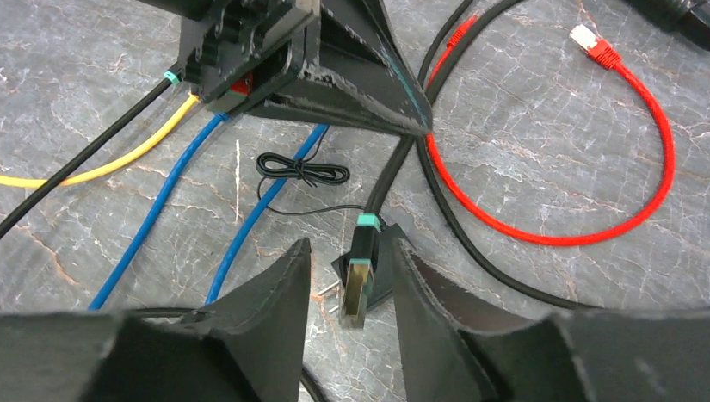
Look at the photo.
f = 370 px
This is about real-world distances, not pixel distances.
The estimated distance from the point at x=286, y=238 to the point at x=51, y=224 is 7.0 inches.
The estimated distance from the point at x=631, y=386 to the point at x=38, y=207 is 14.3 inches.
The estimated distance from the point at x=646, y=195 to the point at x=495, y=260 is 4.6 inches.
